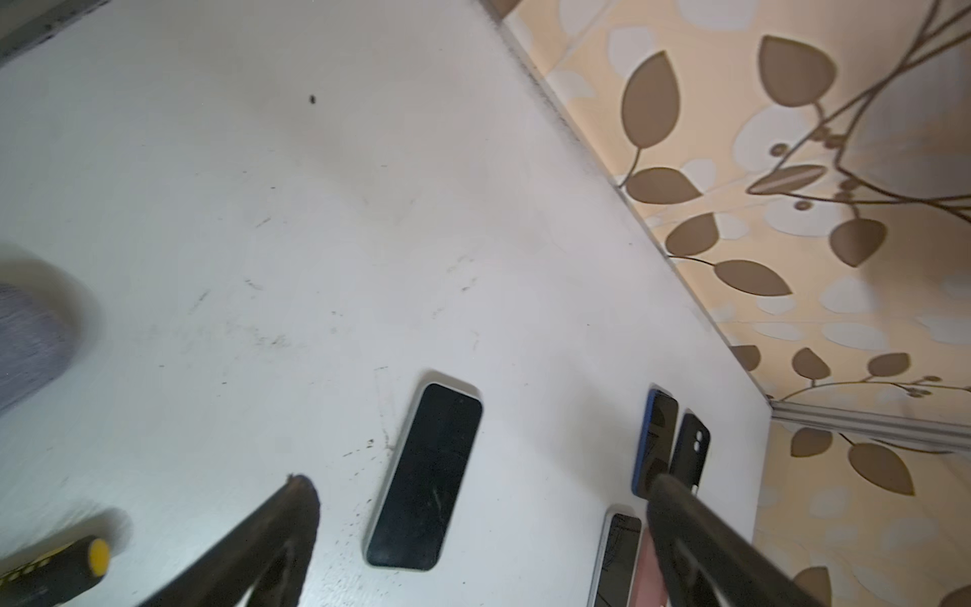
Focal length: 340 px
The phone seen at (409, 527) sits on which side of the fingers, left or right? Left
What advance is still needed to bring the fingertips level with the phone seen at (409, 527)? 128 millimetres
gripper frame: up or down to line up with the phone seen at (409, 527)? Down
